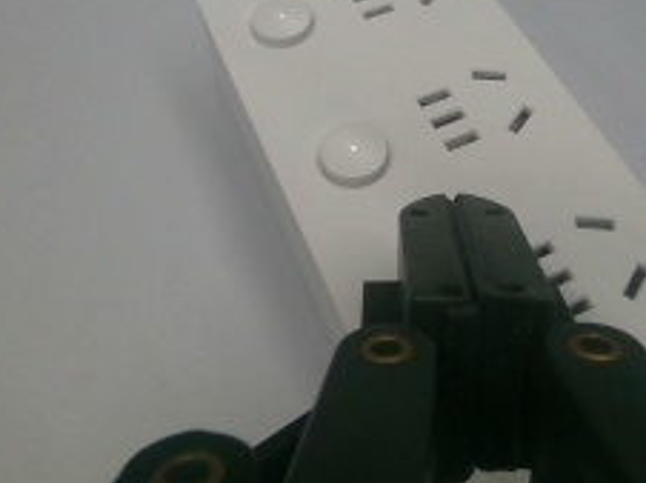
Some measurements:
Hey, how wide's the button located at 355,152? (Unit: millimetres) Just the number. 14
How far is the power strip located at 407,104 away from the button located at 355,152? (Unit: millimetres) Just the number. 18
